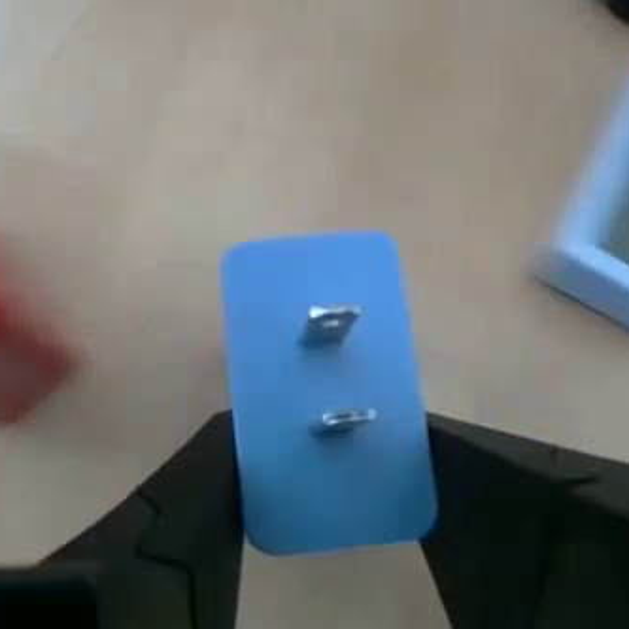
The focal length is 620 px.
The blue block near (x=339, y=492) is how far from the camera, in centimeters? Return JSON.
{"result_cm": 8.5}
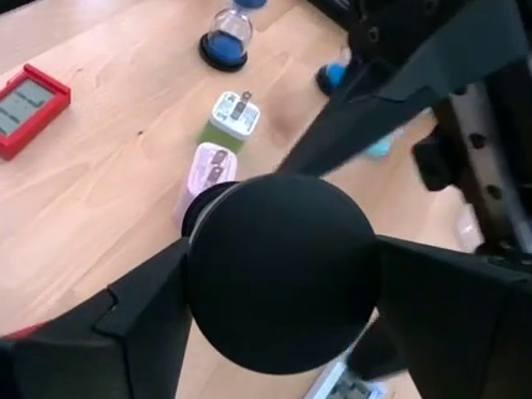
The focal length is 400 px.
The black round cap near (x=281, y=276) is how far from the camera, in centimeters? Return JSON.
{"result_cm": 9.1}
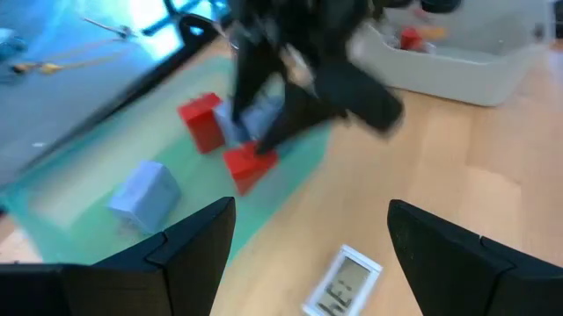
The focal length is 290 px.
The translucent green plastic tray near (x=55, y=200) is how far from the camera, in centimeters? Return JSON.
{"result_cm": 31.1}
